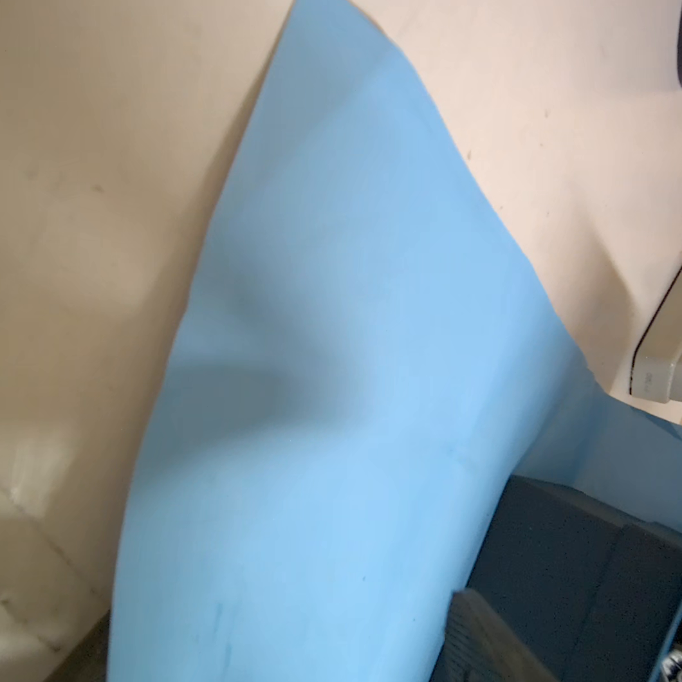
You point straight at the light blue sheet seen at (x=324, y=386) after moving 1 cm right and 3 cm up.
The distance from the fingertips to the dark navy block seen at (x=577, y=572) is 16 cm.
The light blue sheet seen at (x=324, y=386) lies ahead of the gripper tips, along the gripper axis, by 4 cm.
